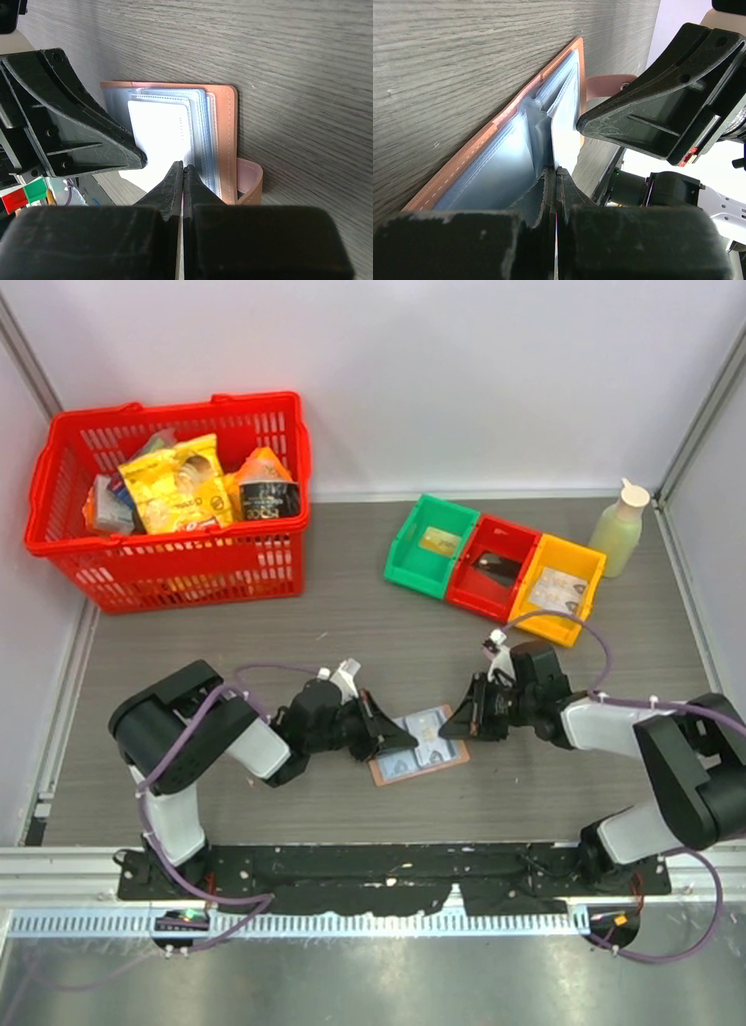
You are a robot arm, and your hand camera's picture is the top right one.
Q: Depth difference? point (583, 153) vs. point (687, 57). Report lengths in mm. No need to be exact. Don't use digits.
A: Eighty-four millimetres.
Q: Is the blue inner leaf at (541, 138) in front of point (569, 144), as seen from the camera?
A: Yes.
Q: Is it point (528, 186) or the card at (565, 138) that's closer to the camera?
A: Point (528, 186).
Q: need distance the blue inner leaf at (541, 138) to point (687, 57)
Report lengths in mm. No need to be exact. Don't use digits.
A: One hundred twenty-eight millimetres.
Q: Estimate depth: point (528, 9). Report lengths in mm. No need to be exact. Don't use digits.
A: One hundred eight millimetres.
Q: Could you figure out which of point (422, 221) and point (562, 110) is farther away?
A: Point (562, 110).
